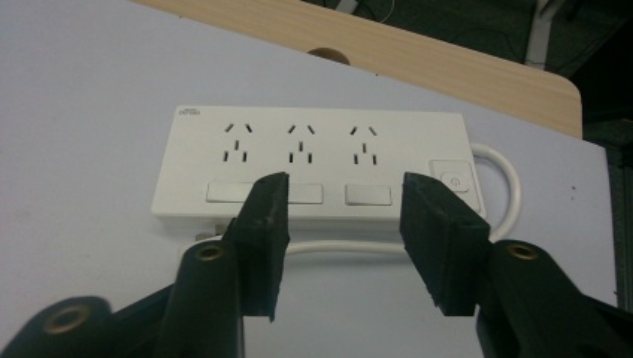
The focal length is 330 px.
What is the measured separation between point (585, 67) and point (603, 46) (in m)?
0.066

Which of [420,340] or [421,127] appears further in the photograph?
[421,127]

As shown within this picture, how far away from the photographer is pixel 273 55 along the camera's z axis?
299 millimetres

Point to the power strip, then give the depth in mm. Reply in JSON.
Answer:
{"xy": [314, 163], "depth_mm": 220}

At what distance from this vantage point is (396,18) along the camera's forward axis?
54.86 inches

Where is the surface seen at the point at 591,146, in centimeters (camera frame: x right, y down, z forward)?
(23.1, -2.7, 26.8)

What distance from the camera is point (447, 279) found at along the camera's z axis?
0.077 metres

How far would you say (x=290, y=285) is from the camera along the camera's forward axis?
207mm

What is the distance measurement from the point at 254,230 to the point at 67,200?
222 mm

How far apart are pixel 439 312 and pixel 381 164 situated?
10.1 centimetres

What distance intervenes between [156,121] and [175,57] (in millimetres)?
73

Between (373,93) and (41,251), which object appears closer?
(41,251)

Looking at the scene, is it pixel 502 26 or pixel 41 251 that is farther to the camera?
pixel 502 26

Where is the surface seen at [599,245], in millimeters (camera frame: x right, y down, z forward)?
(202, 47, 229)

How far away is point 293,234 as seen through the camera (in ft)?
0.721

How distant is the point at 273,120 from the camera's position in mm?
234

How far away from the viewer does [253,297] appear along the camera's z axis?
0.077 m

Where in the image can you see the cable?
(336,248)

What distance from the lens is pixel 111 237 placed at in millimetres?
216
